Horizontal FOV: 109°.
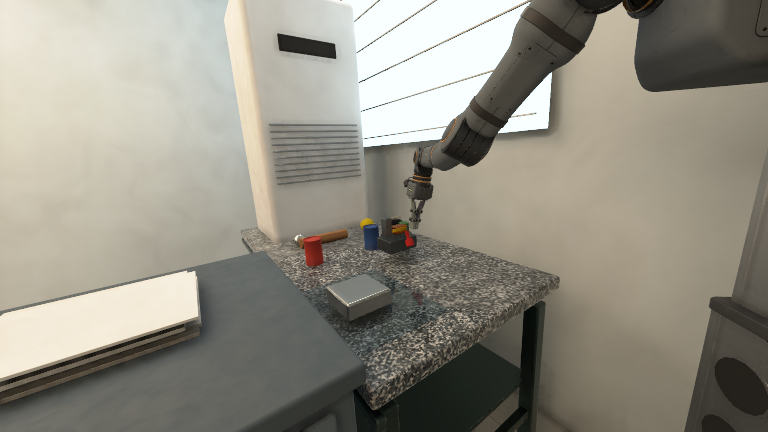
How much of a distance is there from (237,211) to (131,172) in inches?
31.03

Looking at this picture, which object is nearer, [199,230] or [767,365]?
[767,365]

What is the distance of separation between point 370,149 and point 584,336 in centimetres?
157.4

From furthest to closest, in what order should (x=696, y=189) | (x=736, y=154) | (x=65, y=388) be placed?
(x=696, y=189)
(x=736, y=154)
(x=65, y=388)

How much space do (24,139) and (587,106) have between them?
3.142 metres

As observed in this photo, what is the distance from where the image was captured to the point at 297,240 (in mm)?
1278

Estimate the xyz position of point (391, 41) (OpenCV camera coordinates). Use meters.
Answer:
(0.041, -0.959, 1.521)

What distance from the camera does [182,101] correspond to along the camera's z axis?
223.6 cm

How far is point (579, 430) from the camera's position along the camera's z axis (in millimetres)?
1101

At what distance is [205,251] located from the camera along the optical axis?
248.3 centimetres

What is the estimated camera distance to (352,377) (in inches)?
17.14

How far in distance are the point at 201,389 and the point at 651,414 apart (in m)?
1.299

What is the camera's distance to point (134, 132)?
210.1 cm

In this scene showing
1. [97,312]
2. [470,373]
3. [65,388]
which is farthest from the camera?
[470,373]

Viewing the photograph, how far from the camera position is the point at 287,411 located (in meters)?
0.379

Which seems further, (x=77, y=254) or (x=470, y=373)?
(x=77, y=254)

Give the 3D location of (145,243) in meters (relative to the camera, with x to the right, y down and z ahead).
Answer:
(-1.926, 0.222, 2.236)

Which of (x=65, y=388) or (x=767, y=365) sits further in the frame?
(x=65, y=388)

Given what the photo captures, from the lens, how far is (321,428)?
0.417 m

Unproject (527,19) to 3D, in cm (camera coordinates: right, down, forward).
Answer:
(22.1, -30.3, 42.6)

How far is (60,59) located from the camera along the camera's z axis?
1842 millimetres

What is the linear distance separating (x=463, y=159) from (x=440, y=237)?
101.4 cm

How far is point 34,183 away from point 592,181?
3.181m
